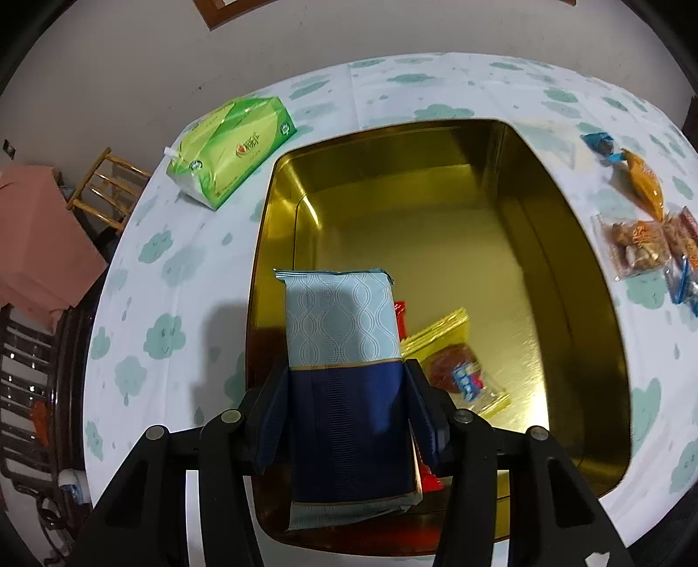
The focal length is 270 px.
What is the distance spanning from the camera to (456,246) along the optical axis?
0.546 feet

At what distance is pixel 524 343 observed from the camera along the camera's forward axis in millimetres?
132

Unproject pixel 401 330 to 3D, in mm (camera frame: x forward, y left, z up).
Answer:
(146, -30, -19)

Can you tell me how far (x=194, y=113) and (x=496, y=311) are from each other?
141.0 cm

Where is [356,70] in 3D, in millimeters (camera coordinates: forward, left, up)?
(329, -14, 374)

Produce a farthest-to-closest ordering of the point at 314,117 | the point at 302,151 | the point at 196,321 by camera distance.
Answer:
the point at 314,117
the point at 196,321
the point at 302,151

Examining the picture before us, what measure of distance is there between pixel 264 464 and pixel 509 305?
0.499 feet

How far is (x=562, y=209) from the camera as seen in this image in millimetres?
110

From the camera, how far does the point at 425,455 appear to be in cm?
7.2

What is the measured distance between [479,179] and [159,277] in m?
0.32

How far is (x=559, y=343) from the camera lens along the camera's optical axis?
124 mm

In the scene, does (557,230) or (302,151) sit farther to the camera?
(302,151)

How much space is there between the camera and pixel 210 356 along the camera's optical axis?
18.1 cm

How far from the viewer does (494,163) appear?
0.577 ft

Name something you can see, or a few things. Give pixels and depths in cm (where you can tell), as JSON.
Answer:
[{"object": "red packet", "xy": [399, 312]}, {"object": "green tissue pack", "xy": [230, 148], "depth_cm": 22.2}, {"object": "blue packet", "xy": [344, 349], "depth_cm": 11.2}, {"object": "yellow-edged snack pouch", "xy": [453, 362], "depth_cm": 11.8}, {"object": "gold tin", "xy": [580, 279]}]

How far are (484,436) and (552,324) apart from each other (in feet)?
0.36

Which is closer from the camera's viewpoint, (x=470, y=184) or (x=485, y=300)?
(x=485, y=300)

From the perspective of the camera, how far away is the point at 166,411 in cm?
17.2
